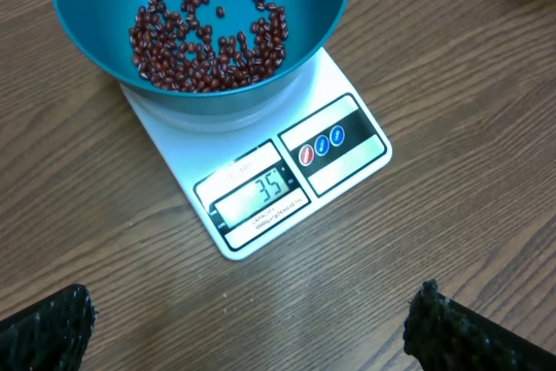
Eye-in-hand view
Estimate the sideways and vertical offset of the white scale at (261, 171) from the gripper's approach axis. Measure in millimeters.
Right by 4 mm, then down by 25 mm
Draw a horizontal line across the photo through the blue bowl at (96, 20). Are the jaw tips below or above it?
Below
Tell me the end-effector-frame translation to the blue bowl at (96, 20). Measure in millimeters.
Left by 100 mm, then up by 74 mm, then forward by 161 mm
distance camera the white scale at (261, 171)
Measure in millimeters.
Roughly 243 mm
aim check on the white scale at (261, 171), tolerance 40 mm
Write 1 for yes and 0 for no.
1
